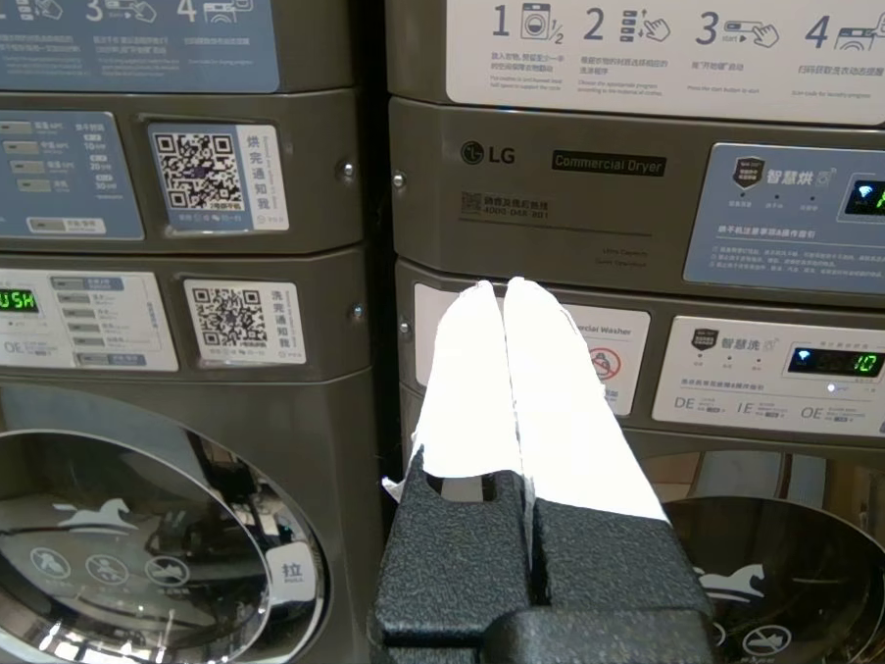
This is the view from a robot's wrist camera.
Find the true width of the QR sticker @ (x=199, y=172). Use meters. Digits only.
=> 0.063
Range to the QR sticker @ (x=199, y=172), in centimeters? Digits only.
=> 50.0
